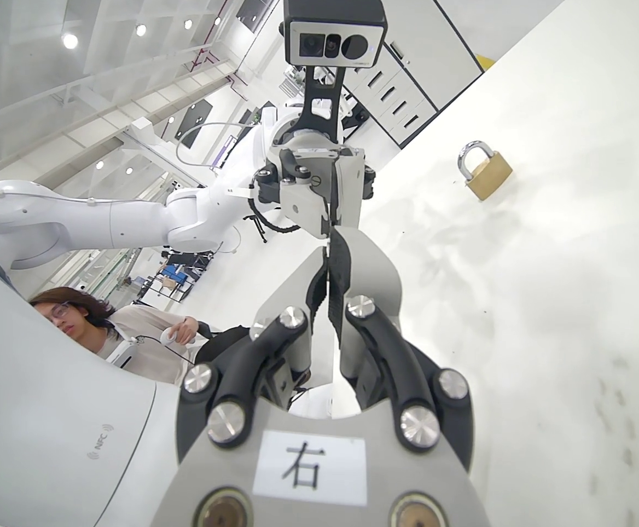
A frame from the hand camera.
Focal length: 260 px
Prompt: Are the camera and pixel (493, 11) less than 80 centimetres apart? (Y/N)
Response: N

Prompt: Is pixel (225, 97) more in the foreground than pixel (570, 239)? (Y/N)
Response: N

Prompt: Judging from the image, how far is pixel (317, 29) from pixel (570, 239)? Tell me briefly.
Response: About 24.6 centimetres.

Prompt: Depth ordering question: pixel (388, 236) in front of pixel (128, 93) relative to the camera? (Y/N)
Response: Y

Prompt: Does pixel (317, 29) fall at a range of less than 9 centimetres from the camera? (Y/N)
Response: N

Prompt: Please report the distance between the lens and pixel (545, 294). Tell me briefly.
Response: Close to 19.8 centimetres.

